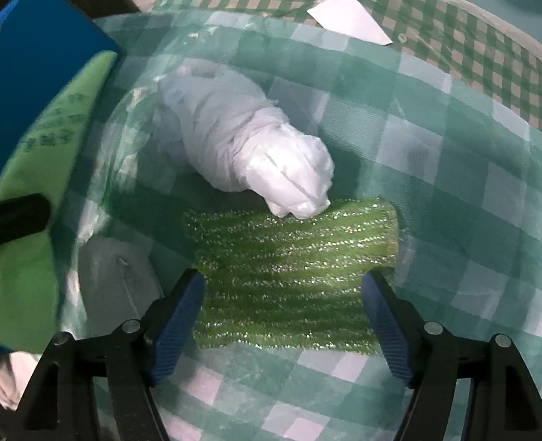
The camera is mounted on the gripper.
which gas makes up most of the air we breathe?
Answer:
nitrogen
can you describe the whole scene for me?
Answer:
two black gripper fingers reach in from the bottom, on either side of a green piece with pale stripes lying on a checked cloth. a crumpled whitish-grey bundle sits just above it, and there's a smaller grey item to the left. along the left edge there's also something light green and something blue.
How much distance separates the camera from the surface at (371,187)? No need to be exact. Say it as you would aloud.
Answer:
Twelve centimetres
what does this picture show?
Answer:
a close view of a gripper over a checked surface with a striped green piece and some crumpled greyish items on it.
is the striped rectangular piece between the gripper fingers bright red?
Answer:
no, it's green
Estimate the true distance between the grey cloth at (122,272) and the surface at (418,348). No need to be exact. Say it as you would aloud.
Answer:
Twelve centimetres
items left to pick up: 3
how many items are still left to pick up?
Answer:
there are 3 items left to pick up.
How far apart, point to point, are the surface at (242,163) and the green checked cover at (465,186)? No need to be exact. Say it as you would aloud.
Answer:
Eleven centimetres
